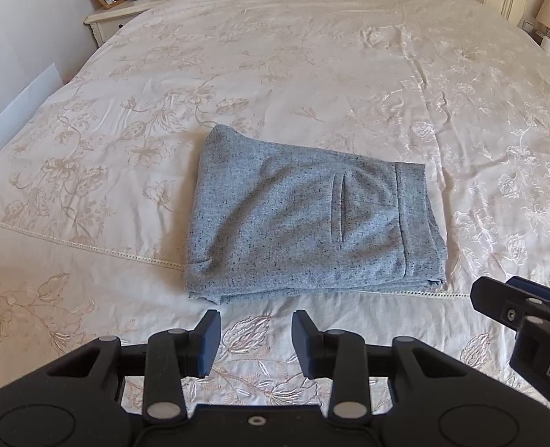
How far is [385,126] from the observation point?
19.45 inches

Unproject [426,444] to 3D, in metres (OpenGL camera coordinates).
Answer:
(0.030, -0.042, -0.044)

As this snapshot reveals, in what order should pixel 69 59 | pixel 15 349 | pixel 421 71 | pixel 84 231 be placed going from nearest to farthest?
1. pixel 15 349
2. pixel 84 231
3. pixel 421 71
4. pixel 69 59

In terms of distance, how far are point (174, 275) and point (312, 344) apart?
280 mm

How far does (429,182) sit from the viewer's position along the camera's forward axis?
0.43 meters

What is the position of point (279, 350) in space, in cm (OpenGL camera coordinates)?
(0.5, -13.0, -30.2)

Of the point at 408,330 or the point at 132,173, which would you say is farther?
the point at 132,173

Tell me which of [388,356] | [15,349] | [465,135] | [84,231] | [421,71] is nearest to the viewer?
[388,356]

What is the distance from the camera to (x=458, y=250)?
1.202ft

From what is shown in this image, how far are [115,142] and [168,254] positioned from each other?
0.25m

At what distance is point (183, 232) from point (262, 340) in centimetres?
16.5

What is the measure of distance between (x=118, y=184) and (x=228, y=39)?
0.52 m

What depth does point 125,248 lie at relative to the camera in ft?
1.21

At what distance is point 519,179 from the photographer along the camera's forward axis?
1.476 feet

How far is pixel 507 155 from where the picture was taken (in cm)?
48.0

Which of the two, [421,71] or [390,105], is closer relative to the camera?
[390,105]

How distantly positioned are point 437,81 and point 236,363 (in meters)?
0.72

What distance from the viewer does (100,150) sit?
464 millimetres

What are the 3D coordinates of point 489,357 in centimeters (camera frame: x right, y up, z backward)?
(26.0, -15.3, -28.6)

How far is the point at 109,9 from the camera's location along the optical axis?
1.27m

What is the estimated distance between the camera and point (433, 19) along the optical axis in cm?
89.8

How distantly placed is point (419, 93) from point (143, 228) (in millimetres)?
583

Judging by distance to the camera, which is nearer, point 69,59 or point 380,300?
point 380,300
